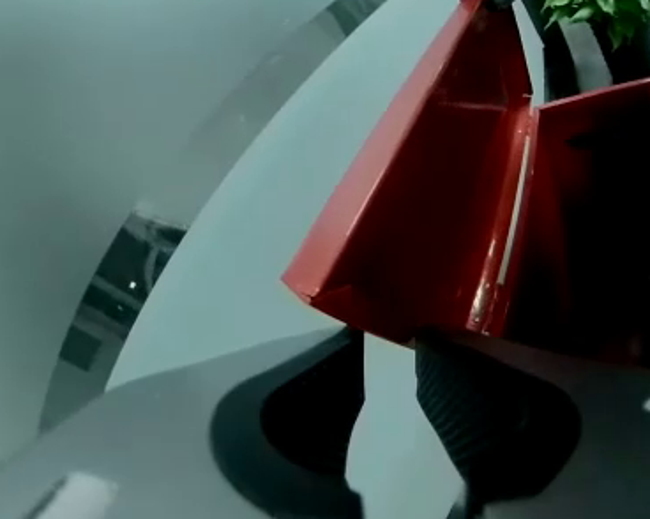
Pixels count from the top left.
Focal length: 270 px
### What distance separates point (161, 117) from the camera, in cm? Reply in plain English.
Depth: 18.1cm.

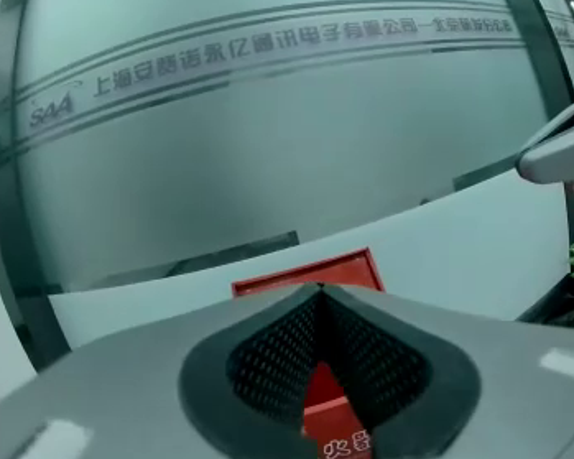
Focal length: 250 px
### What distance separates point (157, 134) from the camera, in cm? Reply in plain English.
Depth: 59.1cm.

